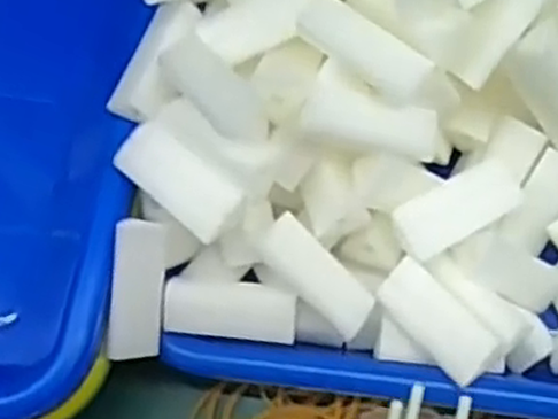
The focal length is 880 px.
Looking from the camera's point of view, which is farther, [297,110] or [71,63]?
[71,63]

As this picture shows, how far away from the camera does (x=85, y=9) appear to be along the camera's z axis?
0.410 metres

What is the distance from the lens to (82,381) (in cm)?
29.9

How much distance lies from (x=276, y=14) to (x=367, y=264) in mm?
94

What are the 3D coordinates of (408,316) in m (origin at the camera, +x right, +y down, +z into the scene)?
(0.045, 0.037, 0.302)

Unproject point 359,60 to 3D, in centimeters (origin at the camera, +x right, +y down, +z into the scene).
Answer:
(2.7, -4.9, 28.9)

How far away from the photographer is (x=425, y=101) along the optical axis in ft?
0.964

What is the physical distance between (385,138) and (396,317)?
0.062 meters

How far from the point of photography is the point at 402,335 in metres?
0.303

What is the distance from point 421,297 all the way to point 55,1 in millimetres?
225

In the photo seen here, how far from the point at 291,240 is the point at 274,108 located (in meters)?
0.045

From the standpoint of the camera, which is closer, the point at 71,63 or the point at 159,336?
the point at 159,336

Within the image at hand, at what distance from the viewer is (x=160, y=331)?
30.7 cm

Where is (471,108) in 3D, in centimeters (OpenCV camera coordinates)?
(7.1, -3.7, 32.1)

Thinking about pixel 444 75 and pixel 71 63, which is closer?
pixel 444 75

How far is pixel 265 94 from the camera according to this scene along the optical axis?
289mm

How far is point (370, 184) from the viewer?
29.8 cm

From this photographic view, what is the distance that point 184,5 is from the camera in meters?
0.316

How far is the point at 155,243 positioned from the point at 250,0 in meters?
0.092

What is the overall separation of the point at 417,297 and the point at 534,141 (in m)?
0.074

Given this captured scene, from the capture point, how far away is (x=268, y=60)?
11.82 inches
